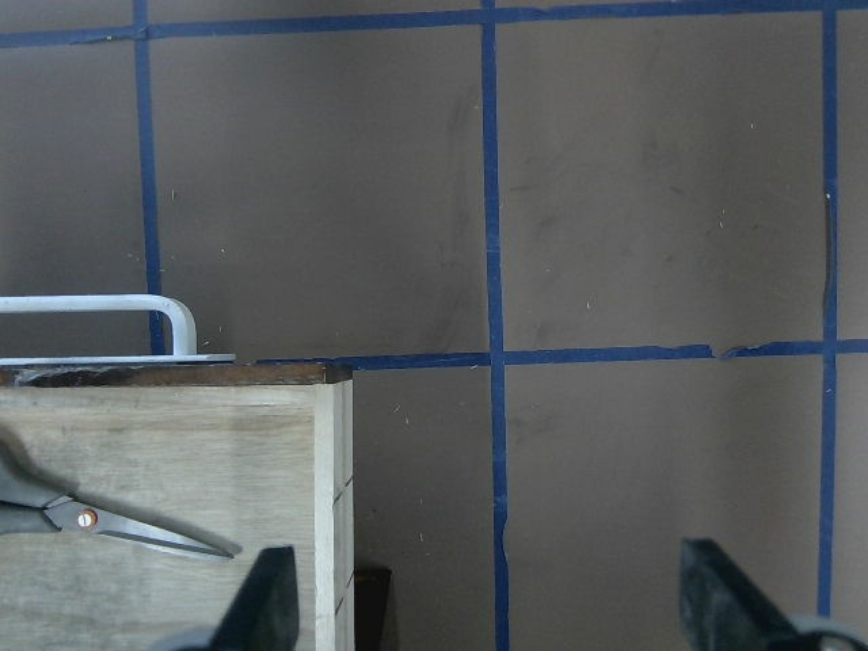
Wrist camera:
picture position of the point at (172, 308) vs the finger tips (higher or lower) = higher
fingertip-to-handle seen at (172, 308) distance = 21.7 cm
